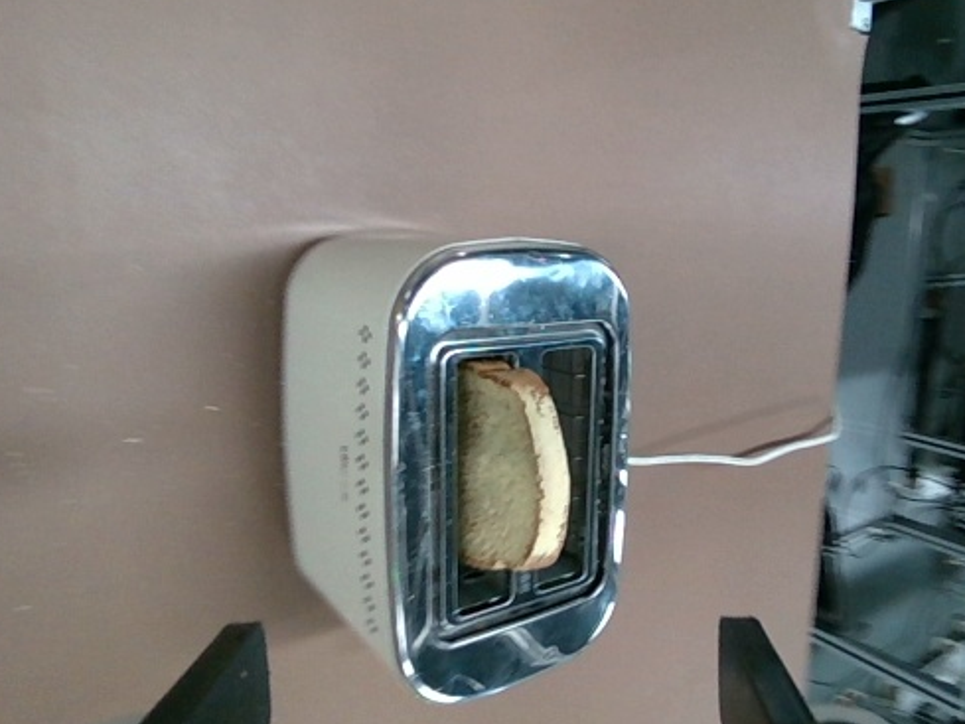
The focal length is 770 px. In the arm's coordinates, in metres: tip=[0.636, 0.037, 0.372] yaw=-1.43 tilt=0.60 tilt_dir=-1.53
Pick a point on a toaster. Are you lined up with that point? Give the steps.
Toaster: pixel (385, 312)
Spot straight below the gripper: (178, 371)
Offset right in the picture ≈ 0.066 m
Offset up in the picture ≈ 0.046 m
Picture right, in the arm's axes = (cos(yaw), sin(yaw)) = (cos(-1.43), sin(-1.43)) = (0.140, -0.990)
Picture up, in the arm's axes = (-sin(yaw), cos(yaw)) = (0.990, 0.140)
Move = offset right × picture right + offset up × picture up = 0.066 × (0.140, -0.990) + 0.046 × (0.990, 0.140) = (0.055, -0.059) m
Goal = tip + move = (0.636, 0.037) + (0.055, -0.059) = (0.691, -0.022) m
Length of the move = √(0.055² + (-0.059)²) = 0.081 m
Lined up (within 0.02 m)? 0.081 ≥ 0.02, so no
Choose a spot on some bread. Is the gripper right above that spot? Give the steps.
Bread: pixel (512, 452)
Spot straight below the gripper: (178, 371)
Offset right in the picture ≈ 0.115 m
Offset up in the picture ≈ -0.023 m
Picture right, in the arm's axes = (cos(yaw), sin(yaw)) = (cos(-1.43), sin(-1.43)) = (0.140, -0.990)
Picture up, in the arm's axes = (-sin(yaw), cos(yaw)) = (0.990, 0.140)
Move = offset right × picture right + offset up × picture up = 0.115 × (0.140, -0.990) + (-0.023) × (0.990, 0.140) = (-0.007, -0.117) m
Goal = tip + move = (0.636, 0.037) + (-0.007, -0.117) = (0.629, -0.080) m
Length of the move = √((-0.007)² + (-0.117)²) = 0.117 m
Lined up (within 0.02 m)? 0.117 ≥ 0.02, so no
